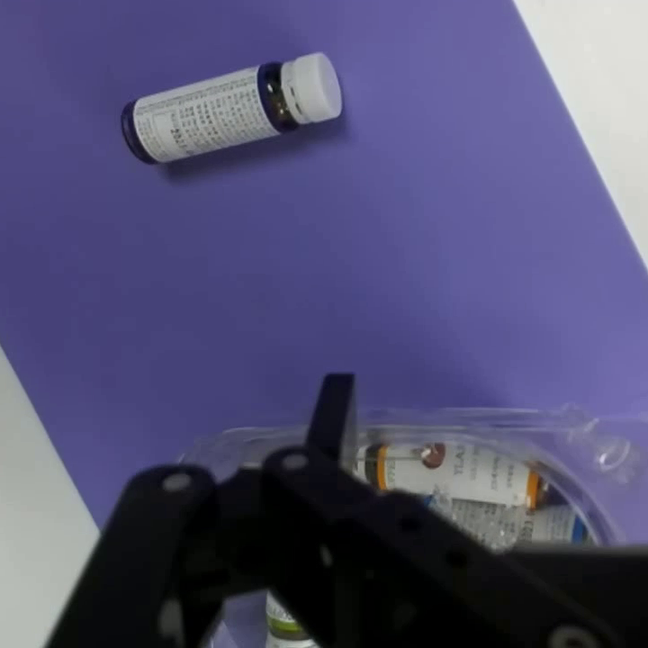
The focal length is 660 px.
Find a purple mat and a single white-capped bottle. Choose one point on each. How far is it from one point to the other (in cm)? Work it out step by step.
Purple mat: pixel (374, 270), depth ≈ 25.3 cm
Single white-capped bottle: pixel (211, 115), depth ≈ 23.3 cm
Difference in the image plane ≈ 7.7 cm
Depth difference = 25.3 − 23.3 = 2.0 cm
Total distance = √(difference in the image plane² + depth difference²) = √(7.7² + 2.0²) = 8.0 cm
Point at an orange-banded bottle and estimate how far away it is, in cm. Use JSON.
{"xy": [454, 472], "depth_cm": 23.1}
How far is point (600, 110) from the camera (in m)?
0.225
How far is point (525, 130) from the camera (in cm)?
23.2
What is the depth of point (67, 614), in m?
0.081
